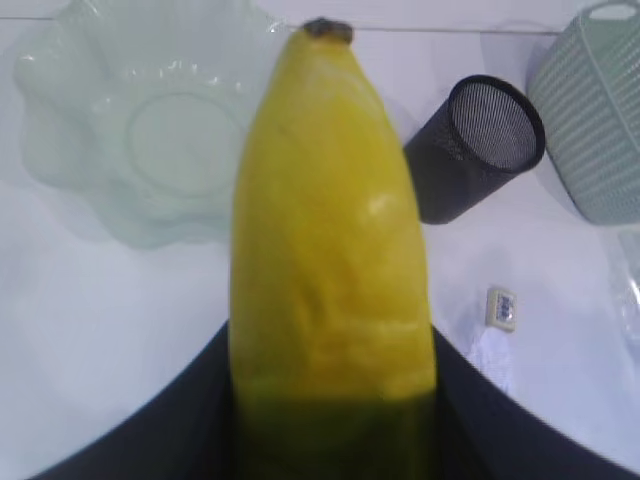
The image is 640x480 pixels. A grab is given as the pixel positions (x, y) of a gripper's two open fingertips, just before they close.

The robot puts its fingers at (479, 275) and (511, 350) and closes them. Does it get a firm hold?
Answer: Yes

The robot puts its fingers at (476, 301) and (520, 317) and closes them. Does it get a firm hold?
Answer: Yes

